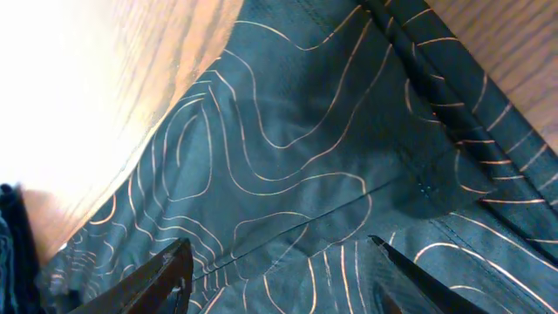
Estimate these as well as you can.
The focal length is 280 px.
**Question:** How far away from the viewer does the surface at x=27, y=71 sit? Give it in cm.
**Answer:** Looks like 41.1 cm.

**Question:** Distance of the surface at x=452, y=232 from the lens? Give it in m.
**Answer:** Close to 0.118 m.

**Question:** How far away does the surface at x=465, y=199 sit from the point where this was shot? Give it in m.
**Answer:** The surface at x=465, y=199 sits about 0.112 m away.

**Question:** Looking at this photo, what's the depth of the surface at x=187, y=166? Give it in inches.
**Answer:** About 8.5 in from the camera.

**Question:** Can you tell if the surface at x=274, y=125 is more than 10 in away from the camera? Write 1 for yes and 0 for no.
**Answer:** 0

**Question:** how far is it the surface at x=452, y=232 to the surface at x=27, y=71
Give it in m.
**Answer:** Approximately 0.550 m.

